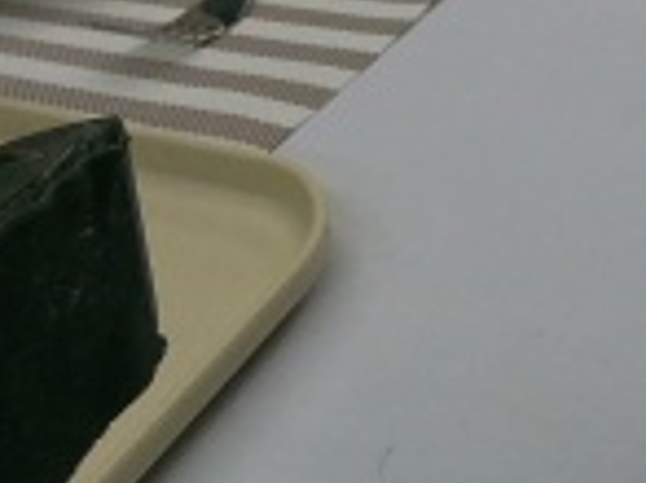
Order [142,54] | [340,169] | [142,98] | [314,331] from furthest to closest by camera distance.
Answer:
[142,54] → [142,98] → [340,169] → [314,331]

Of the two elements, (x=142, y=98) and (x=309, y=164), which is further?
(x=142, y=98)

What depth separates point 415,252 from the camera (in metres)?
0.227

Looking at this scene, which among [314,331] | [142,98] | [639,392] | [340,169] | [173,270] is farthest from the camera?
[142,98]

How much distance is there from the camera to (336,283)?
22.5cm

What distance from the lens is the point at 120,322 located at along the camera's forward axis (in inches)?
3.73

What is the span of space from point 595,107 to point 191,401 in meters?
0.136

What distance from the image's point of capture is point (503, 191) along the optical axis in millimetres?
237

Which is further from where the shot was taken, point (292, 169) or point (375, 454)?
point (292, 169)

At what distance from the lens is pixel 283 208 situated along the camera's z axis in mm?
240

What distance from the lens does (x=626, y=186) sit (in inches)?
8.93

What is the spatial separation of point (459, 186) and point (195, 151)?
69 millimetres

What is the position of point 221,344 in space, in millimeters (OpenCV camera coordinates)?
(-18, 20, 198)

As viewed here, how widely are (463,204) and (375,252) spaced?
0.026 meters

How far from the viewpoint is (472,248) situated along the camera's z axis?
0.733 feet

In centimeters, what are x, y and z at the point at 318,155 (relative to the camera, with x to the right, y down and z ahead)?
(0.0, -2.4, 26.8)

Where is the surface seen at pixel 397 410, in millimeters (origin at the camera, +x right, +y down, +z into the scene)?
(15, 33, 191)

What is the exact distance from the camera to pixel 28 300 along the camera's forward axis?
0.081 meters

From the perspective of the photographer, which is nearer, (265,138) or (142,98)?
(265,138)

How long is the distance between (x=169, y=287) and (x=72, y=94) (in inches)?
4.64

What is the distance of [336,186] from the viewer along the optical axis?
0.255 meters

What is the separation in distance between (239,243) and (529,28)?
0.416 ft

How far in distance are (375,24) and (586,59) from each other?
0.078m
